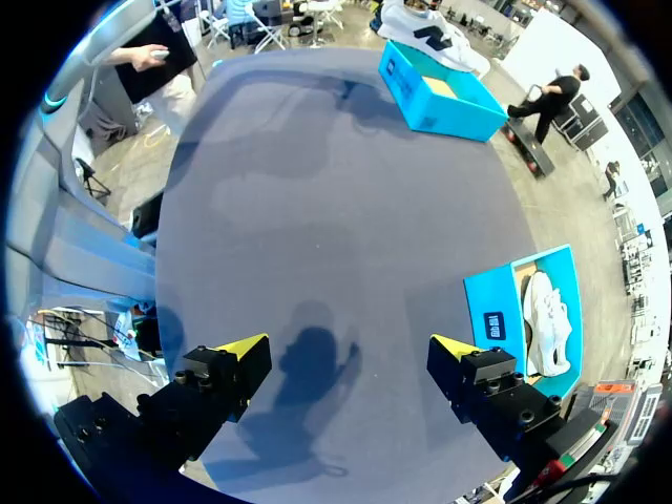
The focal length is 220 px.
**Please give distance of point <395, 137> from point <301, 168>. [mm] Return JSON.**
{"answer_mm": 256}

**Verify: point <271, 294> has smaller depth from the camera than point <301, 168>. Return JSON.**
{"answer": true}

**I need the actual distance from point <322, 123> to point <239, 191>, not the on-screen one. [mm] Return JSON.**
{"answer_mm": 265}

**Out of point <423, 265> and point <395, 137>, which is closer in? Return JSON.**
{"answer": "point <423, 265>"}

